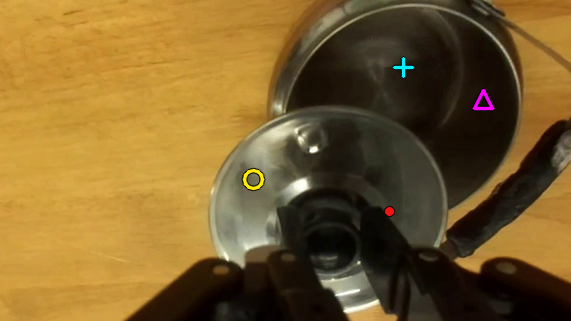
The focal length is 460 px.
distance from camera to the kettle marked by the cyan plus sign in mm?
247 millimetres

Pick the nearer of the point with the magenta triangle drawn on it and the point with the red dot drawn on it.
the point with the red dot drawn on it

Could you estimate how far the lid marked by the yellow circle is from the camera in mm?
180 millimetres

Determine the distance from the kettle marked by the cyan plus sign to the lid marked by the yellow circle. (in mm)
114 millimetres

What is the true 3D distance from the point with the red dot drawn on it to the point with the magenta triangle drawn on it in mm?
84 millimetres

